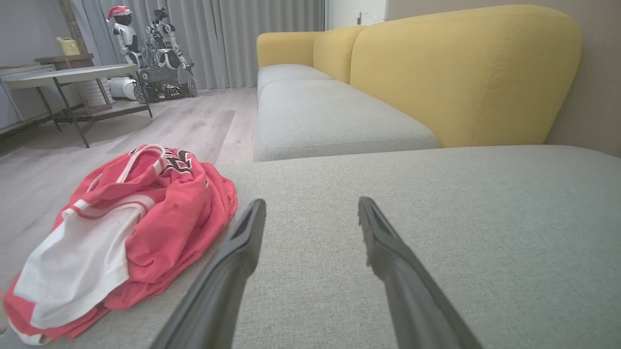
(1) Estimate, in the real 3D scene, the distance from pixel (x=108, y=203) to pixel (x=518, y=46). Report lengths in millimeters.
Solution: 865 mm
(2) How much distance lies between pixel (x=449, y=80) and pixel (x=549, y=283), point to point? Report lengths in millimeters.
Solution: 675 mm
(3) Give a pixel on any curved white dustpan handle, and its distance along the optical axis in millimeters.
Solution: Can't see any curved white dustpan handle
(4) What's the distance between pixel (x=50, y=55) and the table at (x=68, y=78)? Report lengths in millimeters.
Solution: 1553 mm
